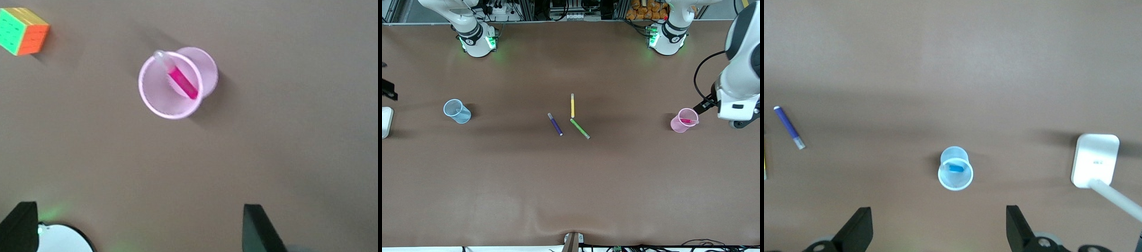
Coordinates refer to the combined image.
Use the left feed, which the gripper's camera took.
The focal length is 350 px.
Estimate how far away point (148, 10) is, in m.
0.551
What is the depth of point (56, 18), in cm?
61.5
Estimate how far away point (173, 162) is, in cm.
59.6
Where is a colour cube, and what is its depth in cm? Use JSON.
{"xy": [19, 30], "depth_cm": 57.6}
